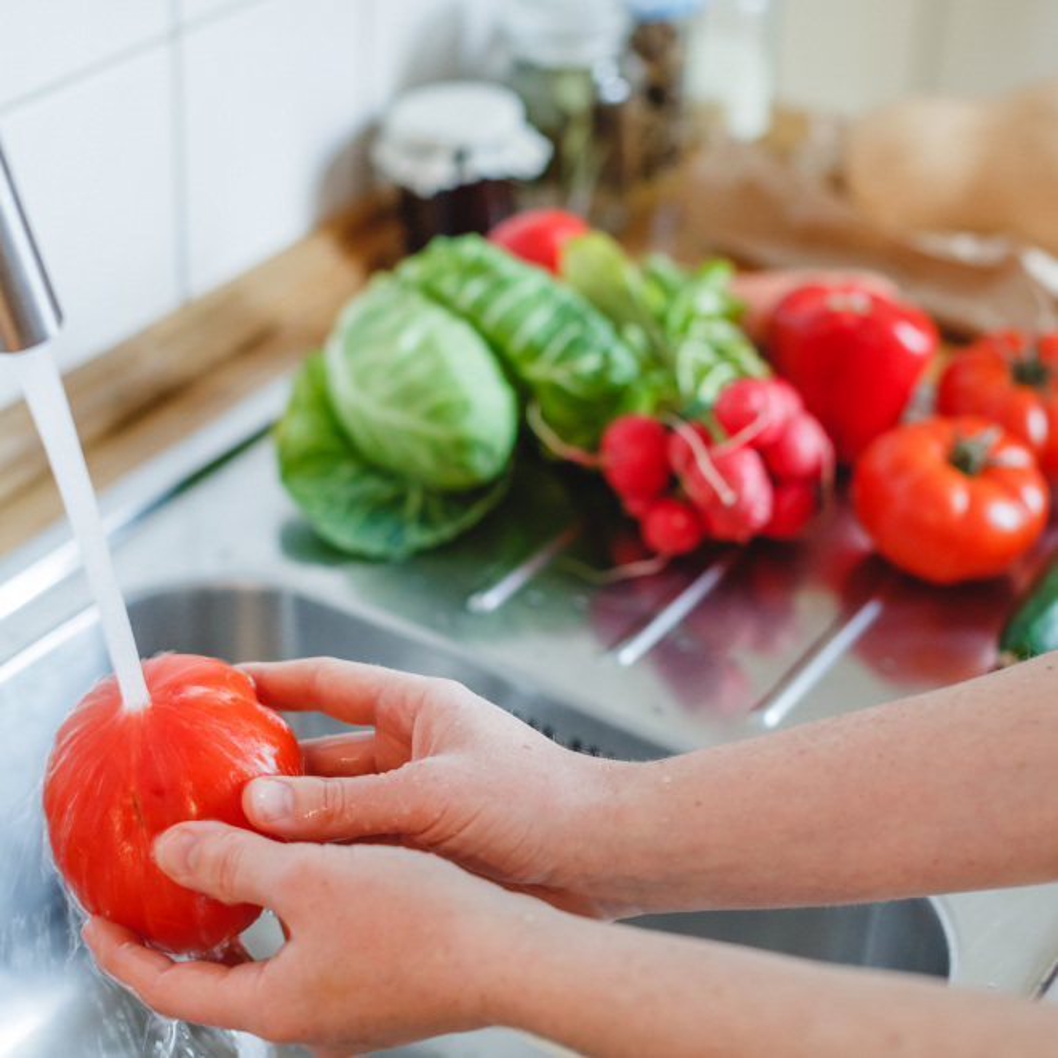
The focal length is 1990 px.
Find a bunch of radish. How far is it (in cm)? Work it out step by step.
Location: (722, 468)
Endpoints: (611, 486), (832, 449)
Span in pixels = sqrt((832 - 611)^2 + (486 - 449)^2) = 224 px
Real span ≈ 9.7 cm
Depth = focal length * real span / span in pixels = 1990 * 9.7 / 224 = 86.2 cm
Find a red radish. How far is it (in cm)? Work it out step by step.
Location: (730, 492)
Endpoints: (712, 449), (749, 537)
Span in pixels = sqrt((749 - 712)^2 + (537 - 449)^2) = 95 px
Real span ≈ 4.1 cm
Depth = focal length * real span / span in pixels = 1990 * 4.1 / 95 = 85.9 cm
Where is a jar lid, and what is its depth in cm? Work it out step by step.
Location: (457, 138)
Endpoints: (375, 143), (541, 135)
Span in pixels = sqrt((541 - 375)^2 + (143 - 135)^2) = 166 px
Real span ≈ 8.6 cm
Depth = focal length * real span / span in pixels = 1990 * 8.6 / 166 = 103.1 cm
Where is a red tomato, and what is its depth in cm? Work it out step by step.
Location: (159, 792)
Endpoints: (114, 920), (204, 658)
Span in pixels = sqrt((204 - 114)^2 + (920 - 658)^2) = 277 px
Real span ≈ 8.8 cm
Depth = focal length * real span / span in pixels = 1990 * 8.8 / 277 = 63.2 cm
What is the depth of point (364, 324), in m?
0.874
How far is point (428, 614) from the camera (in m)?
0.841
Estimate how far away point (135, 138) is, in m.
0.906
